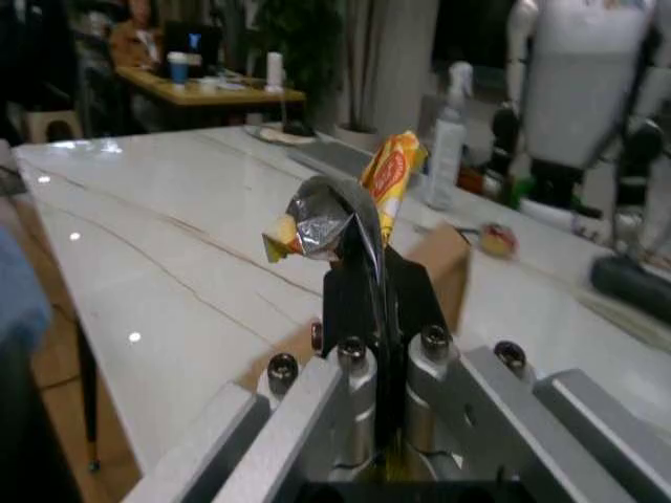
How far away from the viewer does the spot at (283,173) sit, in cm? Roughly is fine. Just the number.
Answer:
79
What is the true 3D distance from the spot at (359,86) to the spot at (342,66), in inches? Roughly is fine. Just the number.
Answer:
15
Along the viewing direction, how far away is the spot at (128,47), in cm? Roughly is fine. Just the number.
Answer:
244
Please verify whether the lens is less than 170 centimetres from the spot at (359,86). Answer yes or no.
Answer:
No.
